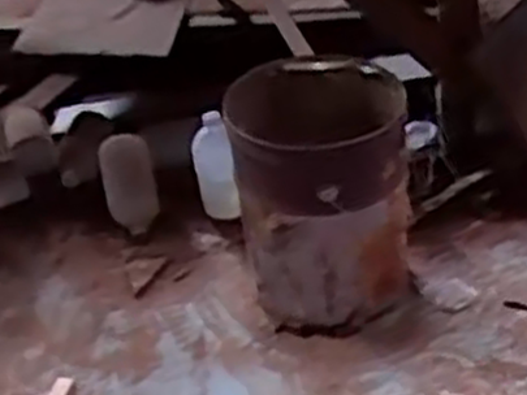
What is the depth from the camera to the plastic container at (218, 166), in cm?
188.2
